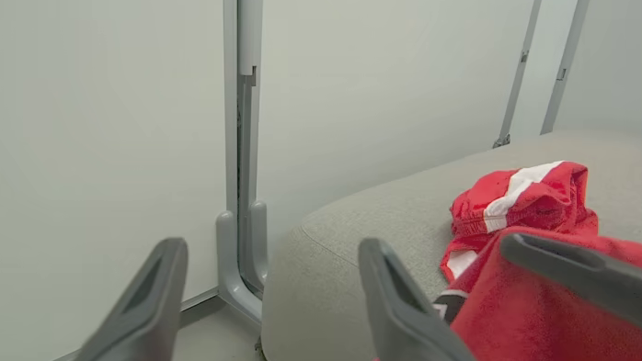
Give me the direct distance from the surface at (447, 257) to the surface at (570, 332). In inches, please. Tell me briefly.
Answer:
Between the surface at (447, 257) and the surface at (570, 332), the distance is 13.2 in.
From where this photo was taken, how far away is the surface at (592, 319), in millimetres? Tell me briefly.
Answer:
The surface at (592, 319) has a depth from the camera of 149 mm.
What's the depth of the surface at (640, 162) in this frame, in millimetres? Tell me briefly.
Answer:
The surface at (640, 162) is at a depth of 835 mm.
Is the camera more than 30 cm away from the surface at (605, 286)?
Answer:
No
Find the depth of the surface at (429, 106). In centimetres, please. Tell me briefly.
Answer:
The distance between the lens and the surface at (429, 106) is 119.5 cm.
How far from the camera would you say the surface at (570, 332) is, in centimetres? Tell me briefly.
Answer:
The surface at (570, 332) lies at roughly 15.2 cm from the camera.
